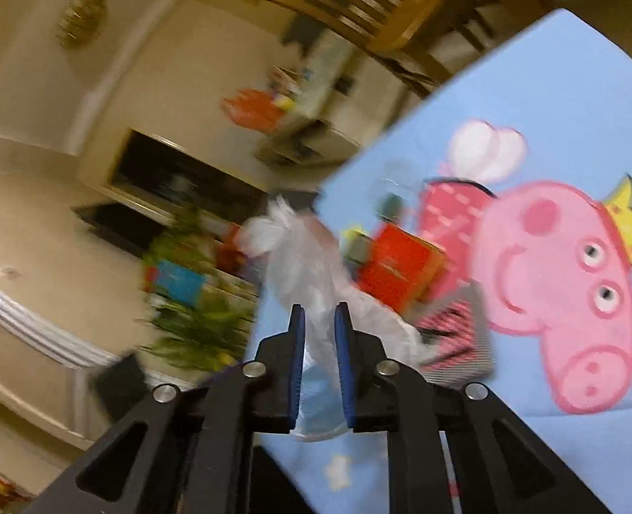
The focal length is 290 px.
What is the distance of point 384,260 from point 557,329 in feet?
0.53

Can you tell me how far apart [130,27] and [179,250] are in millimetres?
3406

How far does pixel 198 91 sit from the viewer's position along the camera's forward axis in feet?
9.36

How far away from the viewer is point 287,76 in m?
1.66

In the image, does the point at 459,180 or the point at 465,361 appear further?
the point at 459,180

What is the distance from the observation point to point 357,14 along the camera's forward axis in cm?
76.3

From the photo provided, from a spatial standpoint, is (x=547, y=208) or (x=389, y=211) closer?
(x=547, y=208)

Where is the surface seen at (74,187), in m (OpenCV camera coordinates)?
(-2.761, -0.736, 2.392)

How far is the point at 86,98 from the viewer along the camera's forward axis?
7.424ft

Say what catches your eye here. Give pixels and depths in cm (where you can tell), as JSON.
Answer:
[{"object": "pink cartoon pig", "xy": [557, 289], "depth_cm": 12.6}, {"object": "crumpled white plastic bag", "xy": [297, 256]}]

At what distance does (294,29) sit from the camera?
2.45 meters

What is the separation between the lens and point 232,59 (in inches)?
112.61

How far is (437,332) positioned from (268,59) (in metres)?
3.81

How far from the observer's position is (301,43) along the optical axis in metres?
2.62

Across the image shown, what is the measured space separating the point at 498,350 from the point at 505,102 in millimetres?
214

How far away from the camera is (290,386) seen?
0.253 ft

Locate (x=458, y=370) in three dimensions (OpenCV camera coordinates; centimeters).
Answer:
(8.1, 6.6, 14.3)

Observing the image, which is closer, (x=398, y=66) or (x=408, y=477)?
(x=408, y=477)
